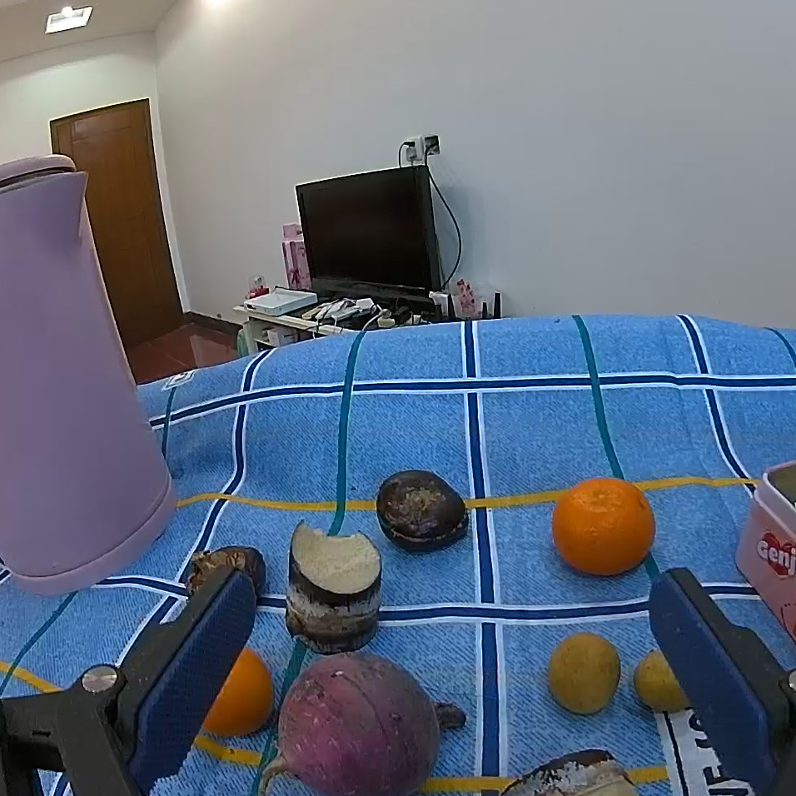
To slide the cut dark-skinned chunk at (334, 588) horizontally in the image until it touches the orange at (603, 525), which way does the cut dark-skinned chunk at (334, 588) move, right or left?
=> right
With pixel x growing to the right, is the x of the purple turnip at (361, 729) minus the x of the lilac kettle at (28, 388) positive or negative?
=> positive
Considering only the lilac kettle at (28, 388) and the purple turnip at (361, 729), is the purple turnip at (361, 729) in the foreground or the background?
=> the foreground
If something is placed just right of the orange at (603, 525) in the picture, is it on the side of the orange at (603, 525) that faces the dark round fruit at (421, 509)?
=> no
